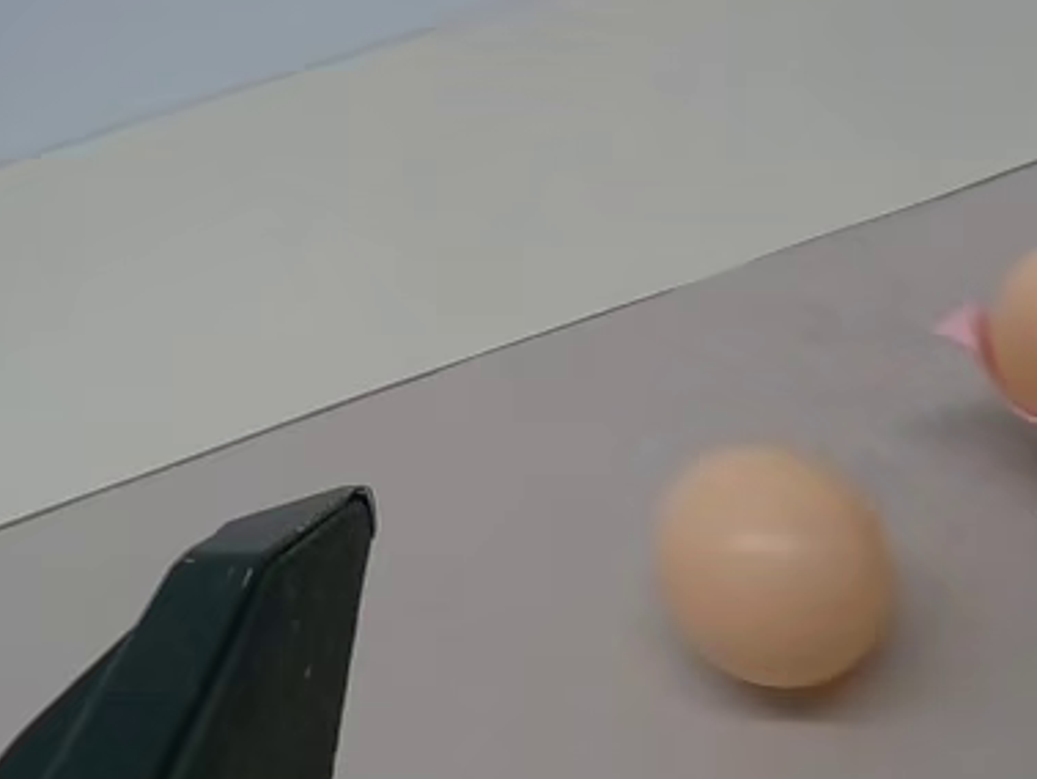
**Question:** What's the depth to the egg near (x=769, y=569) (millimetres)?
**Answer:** 176 millimetres

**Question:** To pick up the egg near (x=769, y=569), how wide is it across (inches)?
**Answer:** 1.6 inches

